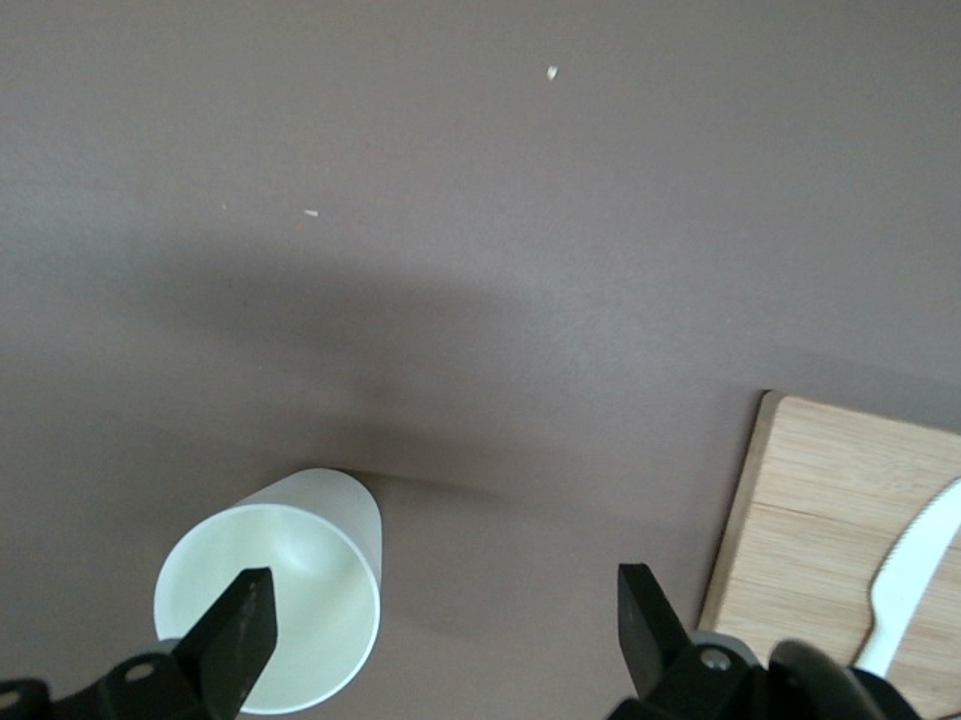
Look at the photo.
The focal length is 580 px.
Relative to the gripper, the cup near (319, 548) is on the left.
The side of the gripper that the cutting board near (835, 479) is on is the right.
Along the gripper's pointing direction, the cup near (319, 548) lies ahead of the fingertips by 104 millimetres.
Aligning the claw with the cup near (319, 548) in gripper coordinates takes 66 millimetres to the left and 40 millimetres down.
